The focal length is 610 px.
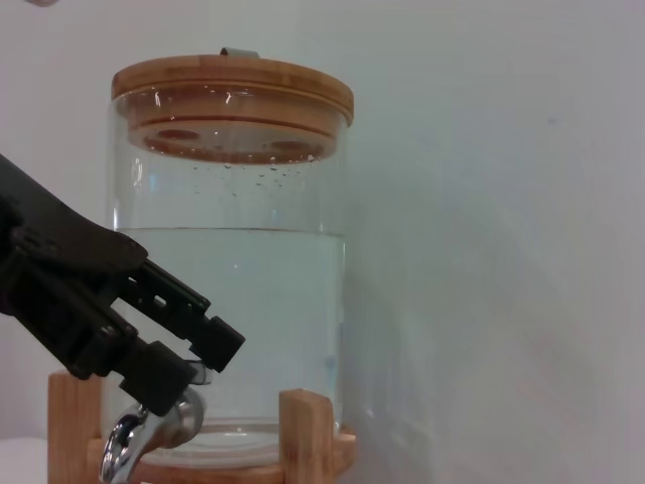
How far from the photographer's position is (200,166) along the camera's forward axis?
33.7 cm

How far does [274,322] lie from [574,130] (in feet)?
0.758

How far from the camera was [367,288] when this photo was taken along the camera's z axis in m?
0.485

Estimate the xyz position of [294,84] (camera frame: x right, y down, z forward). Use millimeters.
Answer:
(-19, -88, 335)

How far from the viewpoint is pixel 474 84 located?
439 mm

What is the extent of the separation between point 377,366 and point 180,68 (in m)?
0.270

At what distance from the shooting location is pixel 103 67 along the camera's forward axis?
0.682 metres

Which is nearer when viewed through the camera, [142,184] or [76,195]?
[142,184]

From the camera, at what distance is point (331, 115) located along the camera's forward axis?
1.190 feet

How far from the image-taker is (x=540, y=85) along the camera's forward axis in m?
0.412

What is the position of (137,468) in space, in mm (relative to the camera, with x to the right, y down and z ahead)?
(-105, 122, 337)

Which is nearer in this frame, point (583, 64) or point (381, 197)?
point (583, 64)

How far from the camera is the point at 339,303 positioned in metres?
0.378

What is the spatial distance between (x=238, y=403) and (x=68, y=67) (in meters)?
0.549

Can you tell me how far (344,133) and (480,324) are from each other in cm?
16.5

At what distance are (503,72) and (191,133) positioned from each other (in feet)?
0.735

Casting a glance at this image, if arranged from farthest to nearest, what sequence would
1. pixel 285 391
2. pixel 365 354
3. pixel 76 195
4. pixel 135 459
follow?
pixel 76 195, pixel 365 354, pixel 285 391, pixel 135 459

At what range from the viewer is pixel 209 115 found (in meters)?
0.334

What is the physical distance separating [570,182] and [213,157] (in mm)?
230

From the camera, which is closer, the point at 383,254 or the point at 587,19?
the point at 587,19

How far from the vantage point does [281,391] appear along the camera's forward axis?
0.335m

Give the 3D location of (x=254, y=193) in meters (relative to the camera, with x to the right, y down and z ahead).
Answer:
(-0.042, -0.029, 0.340)

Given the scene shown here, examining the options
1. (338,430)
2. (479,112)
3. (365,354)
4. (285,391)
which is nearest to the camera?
(285,391)
